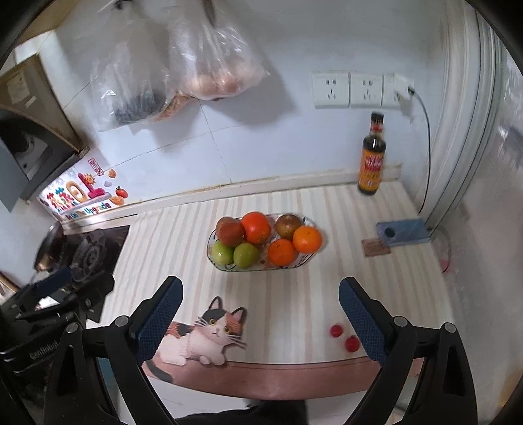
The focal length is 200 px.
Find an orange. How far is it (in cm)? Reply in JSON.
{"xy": [307, 239], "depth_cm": 40.6}
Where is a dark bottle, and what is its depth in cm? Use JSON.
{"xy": [375, 145], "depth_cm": 40.9}
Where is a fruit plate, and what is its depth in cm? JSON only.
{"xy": [264, 264], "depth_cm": 45.9}
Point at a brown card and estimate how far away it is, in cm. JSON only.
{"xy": [373, 248], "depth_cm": 43.2}
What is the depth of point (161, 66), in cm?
27.6
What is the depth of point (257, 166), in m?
0.559
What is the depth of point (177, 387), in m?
0.315
